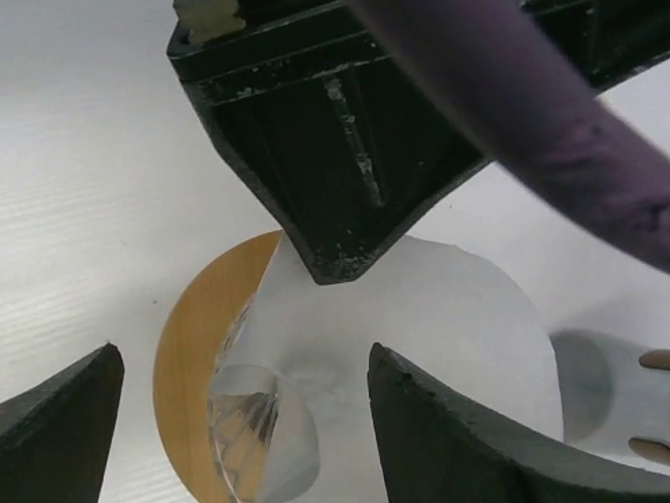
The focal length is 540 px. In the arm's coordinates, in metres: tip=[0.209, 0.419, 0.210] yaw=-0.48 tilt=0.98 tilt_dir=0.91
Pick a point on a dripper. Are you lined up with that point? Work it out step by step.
Dripper: pixel (187, 380)
Where the gripper would land if it went straight down: (210, 352)
Gap right in the picture ~ -0.008 m
Gap up in the picture ~ -0.010 m
Picture right, in the arm's axes = (cos(yaw), sin(yaw)) = (cos(-0.48), sin(-0.48)) = (0.887, -0.462)
Picture up, in the arm's axes = (-sin(yaw), cos(yaw)) = (0.462, 0.887)
Move = gap right * picture right + gap up * picture up = -0.008 * (0.887, -0.462) + (-0.010) * (0.462, 0.887) = (-0.012, -0.005) m
Goal = tip + move = (0.209, 0.419) + (-0.012, -0.005) = (0.197, 0.414) m
Length of the move = sqrt((-0.012)**2 + (-0.005)**2) = 0.013 m
Lined up (within 0.02 m)? 0.013 < 0.02, so yes
